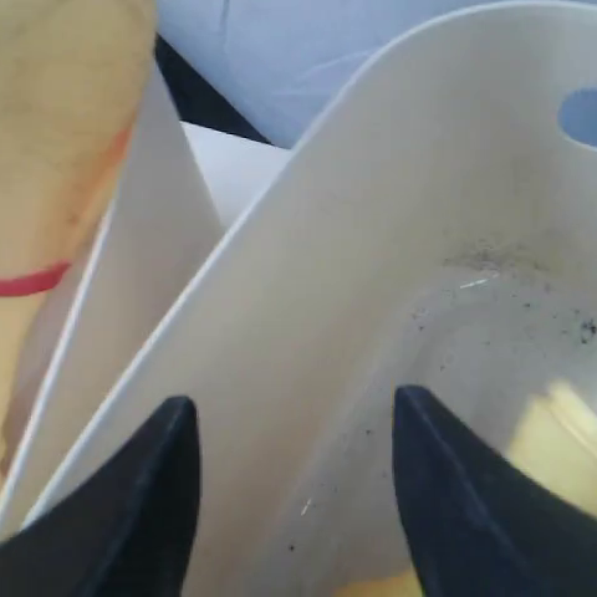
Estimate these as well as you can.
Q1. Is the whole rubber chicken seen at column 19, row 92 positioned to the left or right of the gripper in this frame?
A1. left

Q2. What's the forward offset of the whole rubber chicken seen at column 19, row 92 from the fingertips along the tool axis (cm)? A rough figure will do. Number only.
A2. 7

